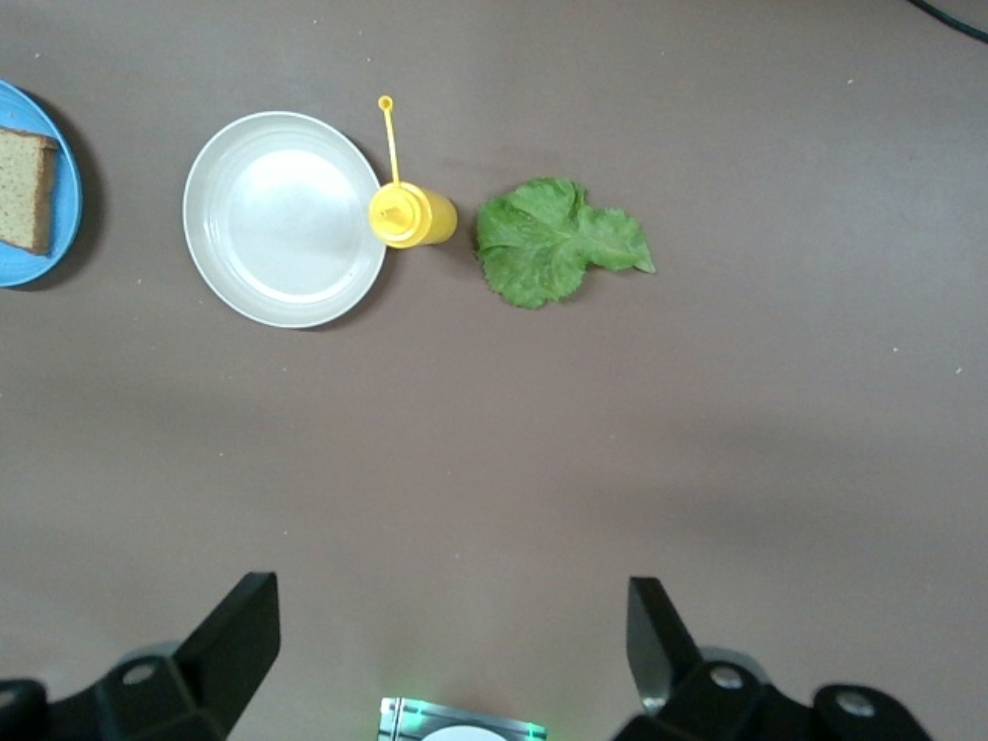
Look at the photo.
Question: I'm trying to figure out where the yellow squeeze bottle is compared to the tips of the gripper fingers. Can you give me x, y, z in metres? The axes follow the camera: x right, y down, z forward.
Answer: (-0.052, -0.172, 0.263)

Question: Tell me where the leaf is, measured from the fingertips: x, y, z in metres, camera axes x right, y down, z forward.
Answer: (0.051, -0.188, 0.395)

